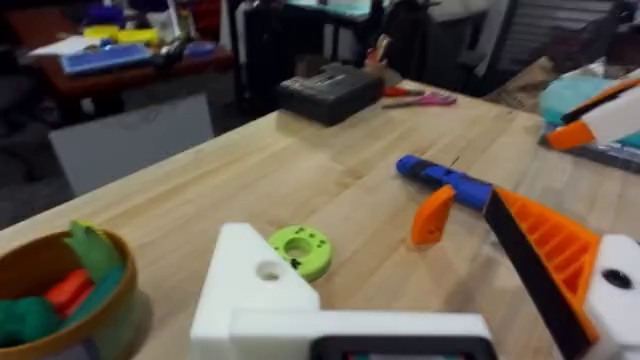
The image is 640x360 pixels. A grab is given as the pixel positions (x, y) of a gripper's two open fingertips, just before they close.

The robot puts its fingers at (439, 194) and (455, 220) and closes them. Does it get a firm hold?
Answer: Yes

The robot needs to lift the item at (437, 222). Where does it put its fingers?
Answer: [[413, 208], [460, 206]]

